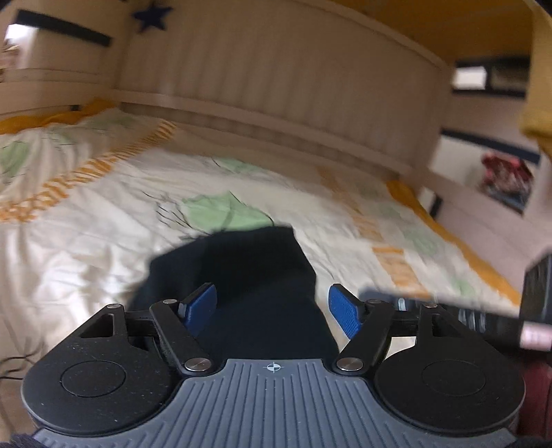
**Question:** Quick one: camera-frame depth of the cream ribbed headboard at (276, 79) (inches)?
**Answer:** 44.9 in.

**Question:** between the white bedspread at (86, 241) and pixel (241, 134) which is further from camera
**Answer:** I think pixel (241, 134).

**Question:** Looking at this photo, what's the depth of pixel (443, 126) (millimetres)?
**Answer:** Its depth is about 1090 mm.

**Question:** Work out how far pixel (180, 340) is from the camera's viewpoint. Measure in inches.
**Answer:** The depth is 2.8 in.

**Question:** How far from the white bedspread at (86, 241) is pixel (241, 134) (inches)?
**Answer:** approx 41.8 in

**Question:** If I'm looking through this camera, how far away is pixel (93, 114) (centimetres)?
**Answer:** Depth: 87.1 cm.

